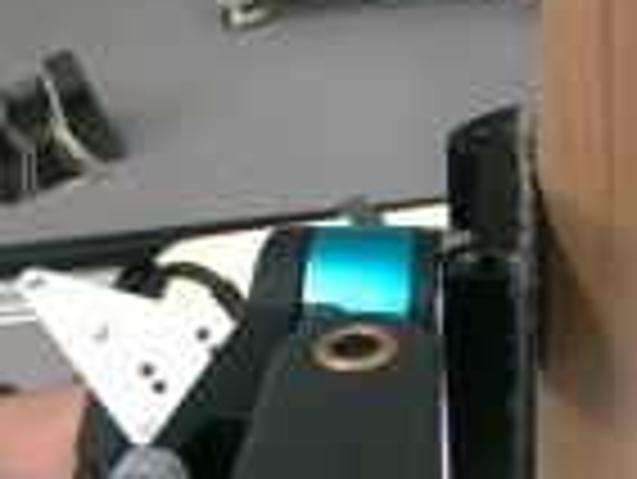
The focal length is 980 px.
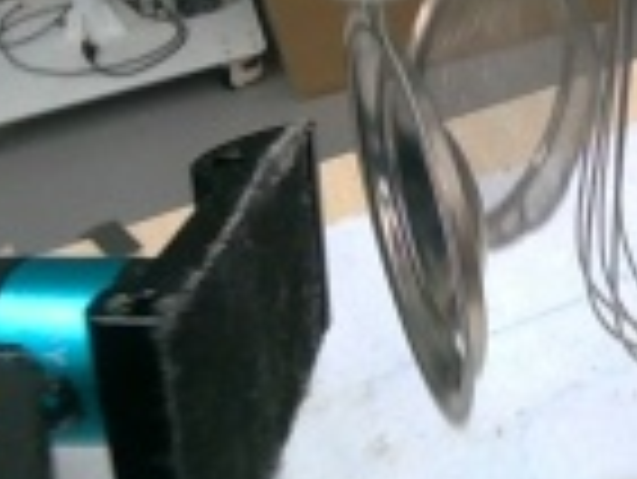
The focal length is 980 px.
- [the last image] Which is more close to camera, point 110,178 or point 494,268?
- I'd say point 494,268.
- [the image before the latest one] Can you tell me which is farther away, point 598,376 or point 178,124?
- Point 178,124.
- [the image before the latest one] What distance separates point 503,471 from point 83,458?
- That's roughly 343 mm.
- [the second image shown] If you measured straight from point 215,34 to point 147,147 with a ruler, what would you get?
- That's roughly 329 mm.
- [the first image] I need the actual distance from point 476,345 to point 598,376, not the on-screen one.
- 23 mm
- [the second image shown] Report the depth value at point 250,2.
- Around 2248 mm.
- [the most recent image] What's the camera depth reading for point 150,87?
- Point 150,87 sits about 2212 mm away.
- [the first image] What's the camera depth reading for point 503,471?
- It's about 82 mm away.
